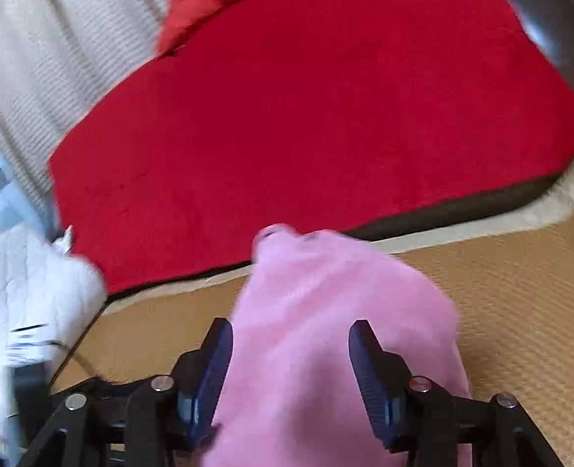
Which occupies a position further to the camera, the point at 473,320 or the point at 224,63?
the point at 224,63

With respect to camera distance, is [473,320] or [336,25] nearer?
[473,320]

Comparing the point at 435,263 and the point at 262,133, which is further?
the point at 262,133

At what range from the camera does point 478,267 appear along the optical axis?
0.31m

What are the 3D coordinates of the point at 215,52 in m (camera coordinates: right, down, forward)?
(-0.149, -0.382, 0.551)

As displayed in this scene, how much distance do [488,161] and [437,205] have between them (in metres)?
0.11

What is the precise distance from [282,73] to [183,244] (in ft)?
1.30

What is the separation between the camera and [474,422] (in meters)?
0.06

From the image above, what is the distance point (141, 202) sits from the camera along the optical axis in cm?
66.0

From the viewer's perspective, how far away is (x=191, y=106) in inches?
23.10

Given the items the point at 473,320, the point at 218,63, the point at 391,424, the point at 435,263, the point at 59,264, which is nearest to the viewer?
the point at 391,424

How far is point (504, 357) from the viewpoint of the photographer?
0.682 feet

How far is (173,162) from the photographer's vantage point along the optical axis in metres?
0.61

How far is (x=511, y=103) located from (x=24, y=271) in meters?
1.30

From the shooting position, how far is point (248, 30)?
51.6 centimetres

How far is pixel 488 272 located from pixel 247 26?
1.975 ft

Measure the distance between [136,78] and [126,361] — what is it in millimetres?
664

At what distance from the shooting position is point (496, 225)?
359 millimetres

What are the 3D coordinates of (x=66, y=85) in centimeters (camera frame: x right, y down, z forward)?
(-85.5, -58.5, 84.9)

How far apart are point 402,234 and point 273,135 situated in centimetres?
27.8

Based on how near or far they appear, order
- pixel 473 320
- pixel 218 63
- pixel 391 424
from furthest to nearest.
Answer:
1. pixel 218 63
2. pixel 473 320
3. pixel 391 424

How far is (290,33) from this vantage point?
19.16 inches

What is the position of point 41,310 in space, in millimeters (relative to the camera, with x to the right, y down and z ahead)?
(-595, 180, 544)
